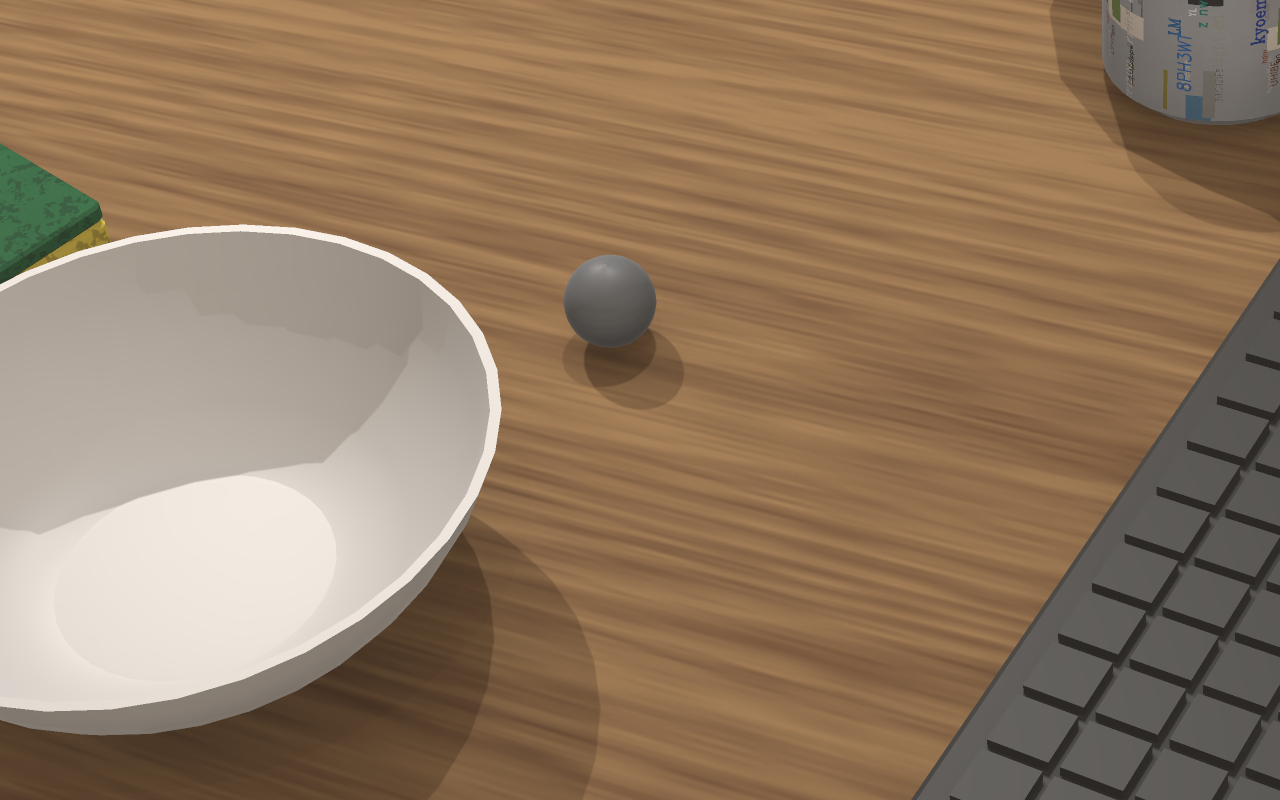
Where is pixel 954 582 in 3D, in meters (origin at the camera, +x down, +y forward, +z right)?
(0.047, 0.715, 0.082)

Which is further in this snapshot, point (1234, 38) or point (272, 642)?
point (1234, 38)

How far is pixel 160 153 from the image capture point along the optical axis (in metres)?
0.90

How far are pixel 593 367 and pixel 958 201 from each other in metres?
0.13

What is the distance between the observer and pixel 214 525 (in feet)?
2.49

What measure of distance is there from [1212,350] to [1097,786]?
173 mm

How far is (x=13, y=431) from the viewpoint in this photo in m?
0.77

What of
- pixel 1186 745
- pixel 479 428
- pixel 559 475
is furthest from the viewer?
pixel 559 475

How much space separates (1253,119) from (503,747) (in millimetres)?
316

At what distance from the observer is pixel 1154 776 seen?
638mm

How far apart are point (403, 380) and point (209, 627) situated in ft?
0.28

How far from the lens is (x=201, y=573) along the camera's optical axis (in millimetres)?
745

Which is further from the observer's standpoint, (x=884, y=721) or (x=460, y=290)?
(x=460, y=290)

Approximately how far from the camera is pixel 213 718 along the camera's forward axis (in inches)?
26.39

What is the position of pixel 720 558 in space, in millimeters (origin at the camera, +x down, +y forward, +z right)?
(42, 732, 21)

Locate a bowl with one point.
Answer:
(223,469)

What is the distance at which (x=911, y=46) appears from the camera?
2.933 ft

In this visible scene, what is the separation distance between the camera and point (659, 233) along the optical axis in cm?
83.7
